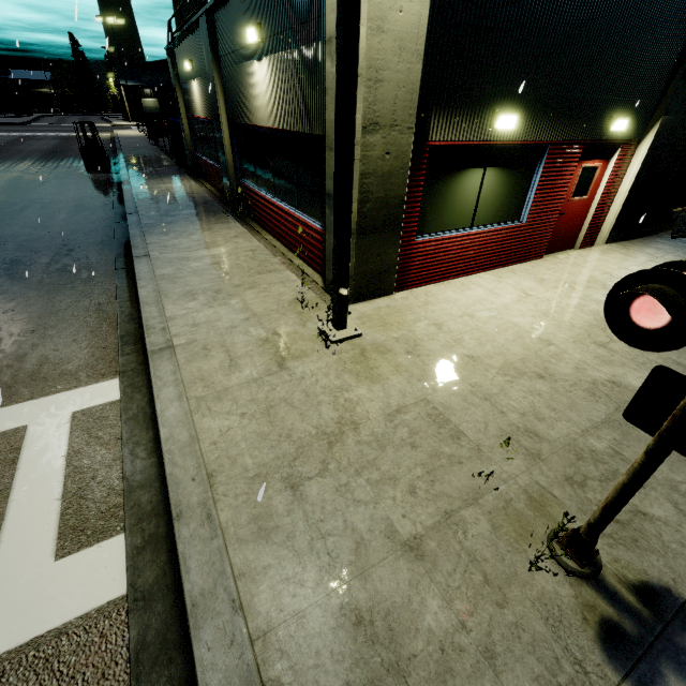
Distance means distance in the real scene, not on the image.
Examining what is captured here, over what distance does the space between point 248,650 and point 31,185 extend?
65.8 feet

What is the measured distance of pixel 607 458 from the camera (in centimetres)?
347

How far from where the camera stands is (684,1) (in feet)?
21.6

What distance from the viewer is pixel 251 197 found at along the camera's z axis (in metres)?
10.3

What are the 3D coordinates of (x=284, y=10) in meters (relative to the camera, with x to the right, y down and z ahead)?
(-1.00, -5.69, 5.87)

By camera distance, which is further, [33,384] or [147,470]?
[33,384]

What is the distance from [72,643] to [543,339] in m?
6.15

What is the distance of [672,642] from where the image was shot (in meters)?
2.23

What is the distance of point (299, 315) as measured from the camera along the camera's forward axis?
18.6ft

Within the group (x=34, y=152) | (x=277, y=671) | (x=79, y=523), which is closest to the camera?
(x=277, y=671)

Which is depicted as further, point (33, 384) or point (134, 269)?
point (134, 269)

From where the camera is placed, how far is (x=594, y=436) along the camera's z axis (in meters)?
3.70

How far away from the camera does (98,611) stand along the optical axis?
251 centimetres

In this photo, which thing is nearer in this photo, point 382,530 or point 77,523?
point 382,530

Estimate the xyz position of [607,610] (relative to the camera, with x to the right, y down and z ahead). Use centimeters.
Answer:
(184, 186, 239)

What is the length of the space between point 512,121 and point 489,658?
7092mm

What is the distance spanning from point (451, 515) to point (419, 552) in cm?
45

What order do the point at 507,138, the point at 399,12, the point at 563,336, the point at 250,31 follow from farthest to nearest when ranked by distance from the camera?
1. the point at 250,31
2. the point at 507,138
3. the point at 563,336
4. the point at 399,12

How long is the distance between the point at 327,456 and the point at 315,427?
0.40 metres

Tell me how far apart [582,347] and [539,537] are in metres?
3.42

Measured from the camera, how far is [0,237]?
9211 mm

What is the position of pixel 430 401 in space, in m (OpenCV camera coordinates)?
(1.04, 0.69, 4.07)

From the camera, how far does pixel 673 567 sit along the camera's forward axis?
104 inches
